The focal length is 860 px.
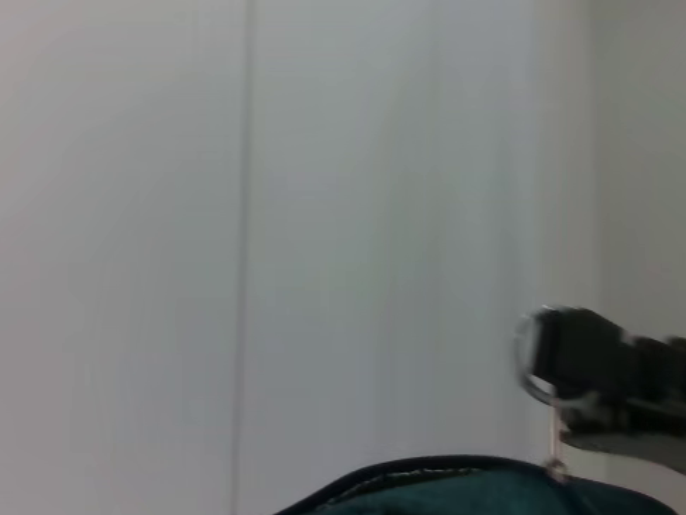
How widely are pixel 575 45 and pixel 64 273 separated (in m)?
1.388

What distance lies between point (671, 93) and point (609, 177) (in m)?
0.195

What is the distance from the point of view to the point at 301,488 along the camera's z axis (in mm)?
745

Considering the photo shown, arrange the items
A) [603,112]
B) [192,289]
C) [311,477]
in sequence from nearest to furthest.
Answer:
[192,289] → [311,477] → [603,112]

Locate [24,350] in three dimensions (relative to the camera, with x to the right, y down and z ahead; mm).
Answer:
(-187, 55, 511)

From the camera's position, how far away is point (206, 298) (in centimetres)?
65.8

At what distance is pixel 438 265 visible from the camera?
40.82 inches

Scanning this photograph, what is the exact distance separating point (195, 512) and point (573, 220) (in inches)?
44.59

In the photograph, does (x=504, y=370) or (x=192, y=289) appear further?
(x=504, y=370)

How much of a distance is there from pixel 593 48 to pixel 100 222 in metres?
1.418

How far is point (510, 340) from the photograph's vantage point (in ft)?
4.042

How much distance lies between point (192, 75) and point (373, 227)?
0.299 m

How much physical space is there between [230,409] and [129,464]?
0.113 metres

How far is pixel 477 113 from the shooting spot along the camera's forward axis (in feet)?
3.938

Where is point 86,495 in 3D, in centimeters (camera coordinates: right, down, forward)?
(-15.9, 14.9, 54.2)

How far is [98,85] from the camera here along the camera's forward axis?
580 mm

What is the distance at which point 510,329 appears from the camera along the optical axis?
4.057 ft

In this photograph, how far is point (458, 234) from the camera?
1099 millimetres

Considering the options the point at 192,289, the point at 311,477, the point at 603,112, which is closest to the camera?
the point at 192,289

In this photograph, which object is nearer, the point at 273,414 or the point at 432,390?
the point at 273,414

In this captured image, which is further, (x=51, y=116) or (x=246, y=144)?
(x=246, y=144)

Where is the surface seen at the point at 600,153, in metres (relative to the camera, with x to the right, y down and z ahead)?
(0.511, -0.208, 1.708)

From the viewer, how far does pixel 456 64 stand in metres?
1.146
